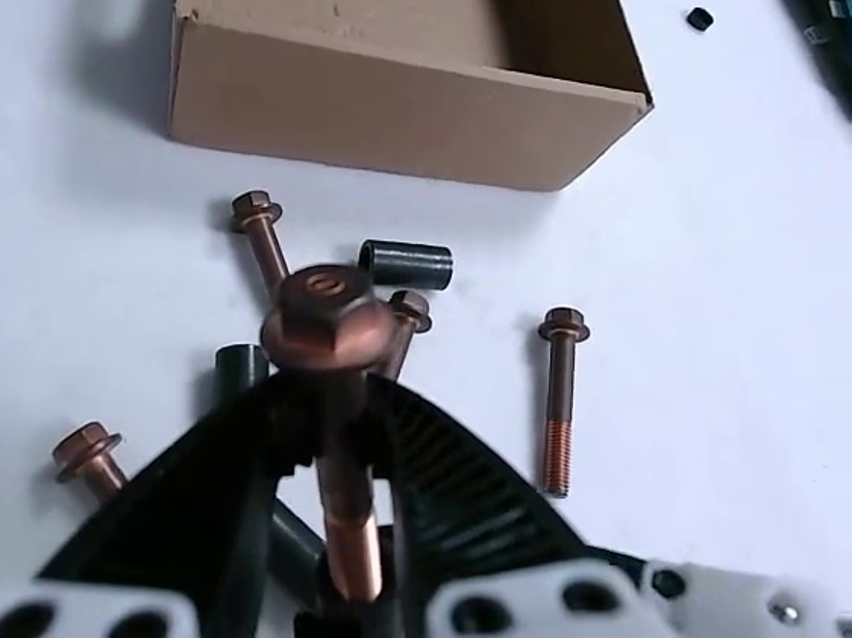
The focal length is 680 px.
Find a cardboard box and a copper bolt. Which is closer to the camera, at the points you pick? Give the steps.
Cardboard box: pixel (422, 76), depth ~ 24.5 cm
Copper bolt: pixel (564, 328), depth ~ 27.4 cm
Compare the depths: 24.5 < 27.4
Closer to the camera: cardboard box
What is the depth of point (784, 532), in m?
0.275
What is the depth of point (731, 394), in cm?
30.1
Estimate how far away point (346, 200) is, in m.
0.285
